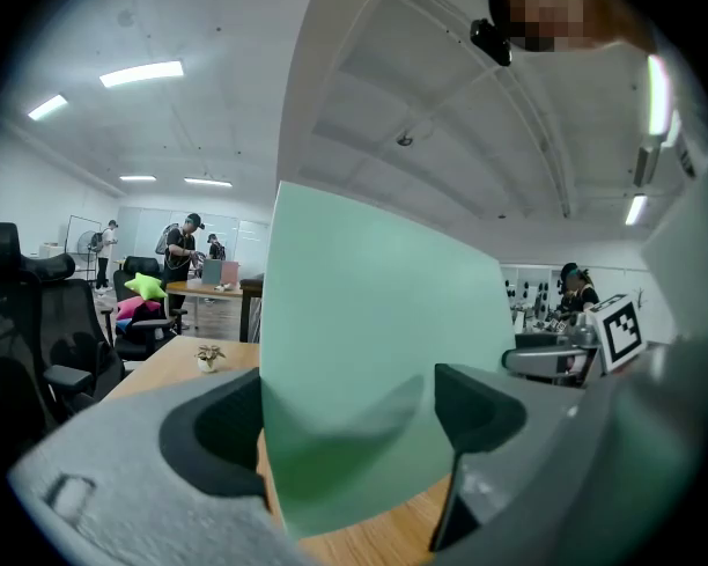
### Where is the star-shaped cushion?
The star-shaped cushion is on an office chair, above a pink cushion.

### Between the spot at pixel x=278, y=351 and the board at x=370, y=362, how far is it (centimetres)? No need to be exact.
5 cm

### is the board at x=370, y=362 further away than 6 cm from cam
yes

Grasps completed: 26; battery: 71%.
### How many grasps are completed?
26 grasps are completed.

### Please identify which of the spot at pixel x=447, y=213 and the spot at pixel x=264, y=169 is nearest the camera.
the spot at pixel x=264, y=169

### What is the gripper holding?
A pale green flat panel.

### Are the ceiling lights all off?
No, several ceiling lights are on.

